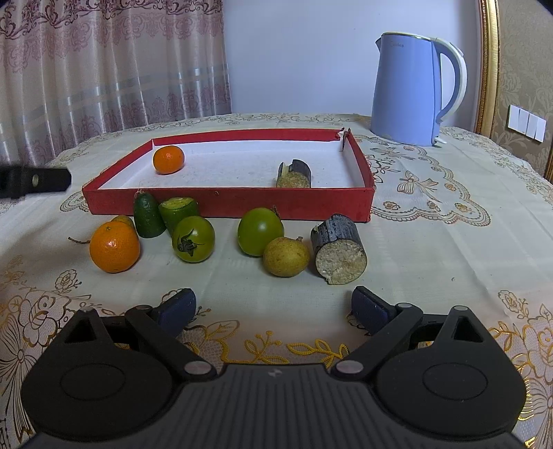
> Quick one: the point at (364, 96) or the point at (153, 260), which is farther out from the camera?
point at (364, 96)
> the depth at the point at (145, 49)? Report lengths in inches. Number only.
31.7
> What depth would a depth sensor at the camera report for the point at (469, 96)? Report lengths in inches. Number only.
26.6
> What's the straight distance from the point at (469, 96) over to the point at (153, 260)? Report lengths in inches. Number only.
43.7
